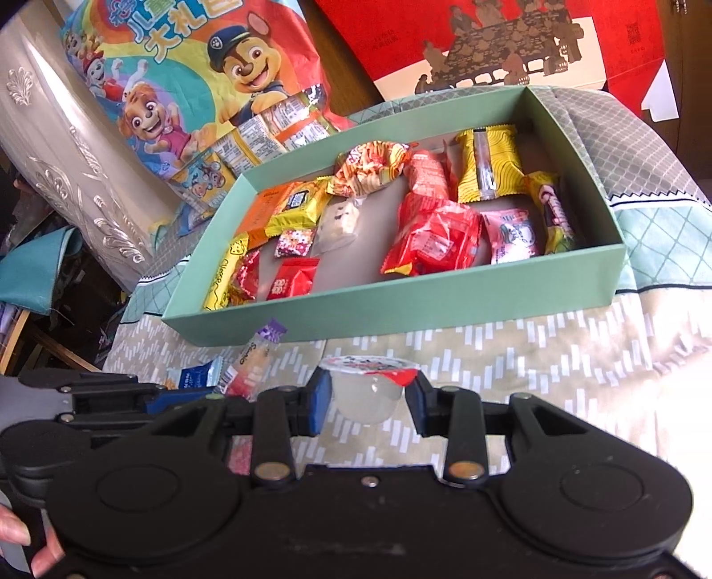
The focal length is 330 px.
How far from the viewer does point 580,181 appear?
0.623ft

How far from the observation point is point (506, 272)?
0.17 metres

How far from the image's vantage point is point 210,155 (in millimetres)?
430

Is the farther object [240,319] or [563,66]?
[563,66]

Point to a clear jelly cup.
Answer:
(368, 391)

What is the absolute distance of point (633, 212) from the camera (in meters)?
0.20

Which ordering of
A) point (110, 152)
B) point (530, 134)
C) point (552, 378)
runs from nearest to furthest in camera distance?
point (552, 378) → point (530, 134) → point (110, 152)

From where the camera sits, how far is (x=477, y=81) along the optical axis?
390 millimetres

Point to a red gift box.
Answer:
(489,41)

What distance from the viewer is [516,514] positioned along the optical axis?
41mm

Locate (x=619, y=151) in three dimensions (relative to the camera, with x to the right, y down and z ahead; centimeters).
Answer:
(24.6, -14.1, 23.4)

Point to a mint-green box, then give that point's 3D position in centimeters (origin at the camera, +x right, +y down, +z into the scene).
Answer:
(401, 318), at (2.2, 1.6, 21.9)

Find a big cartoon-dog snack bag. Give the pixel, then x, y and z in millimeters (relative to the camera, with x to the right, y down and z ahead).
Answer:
(200, 79), at (-251, -320, 371)

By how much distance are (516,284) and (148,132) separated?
55.3cm

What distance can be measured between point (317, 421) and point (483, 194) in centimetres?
23.9

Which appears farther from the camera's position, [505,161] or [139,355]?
[139,355]

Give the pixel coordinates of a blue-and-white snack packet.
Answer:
(195,378)

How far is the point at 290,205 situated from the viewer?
352 mm

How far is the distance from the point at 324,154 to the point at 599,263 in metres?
0.33

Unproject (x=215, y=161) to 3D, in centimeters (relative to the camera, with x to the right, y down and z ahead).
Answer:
(-23.2, -20.2, 43.6)

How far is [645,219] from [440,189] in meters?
0.18

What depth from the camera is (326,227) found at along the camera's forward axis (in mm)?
312
